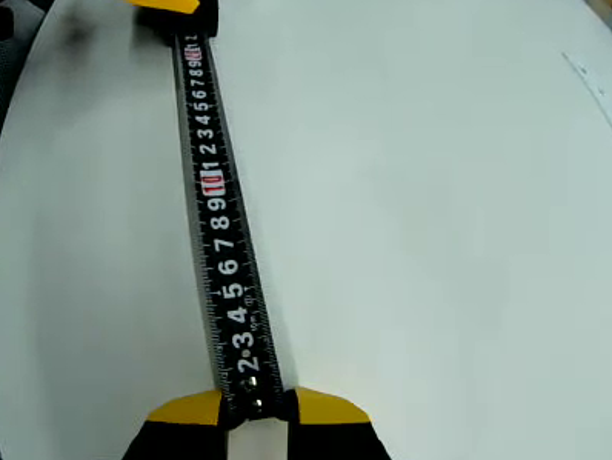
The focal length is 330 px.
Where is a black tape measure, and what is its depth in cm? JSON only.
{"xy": [240, 336], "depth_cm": 11.3}
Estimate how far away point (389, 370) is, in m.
0.129
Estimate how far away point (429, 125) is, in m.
0.170
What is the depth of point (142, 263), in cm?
14.8
